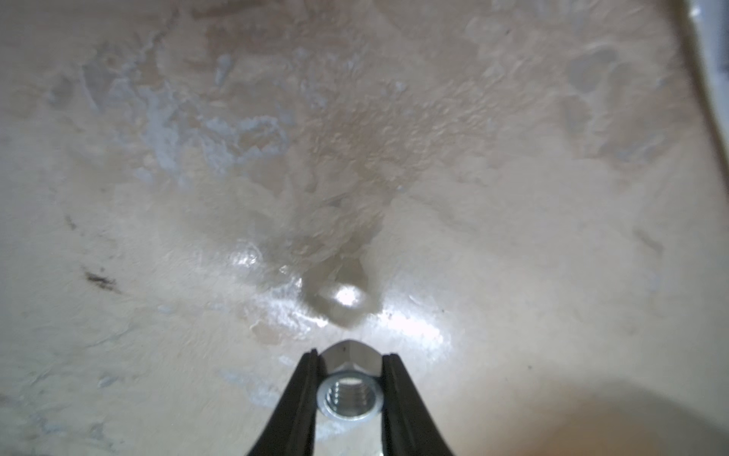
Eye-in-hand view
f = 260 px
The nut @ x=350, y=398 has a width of 1.7 cm.
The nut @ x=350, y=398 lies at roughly 8.7 cm from the camera.
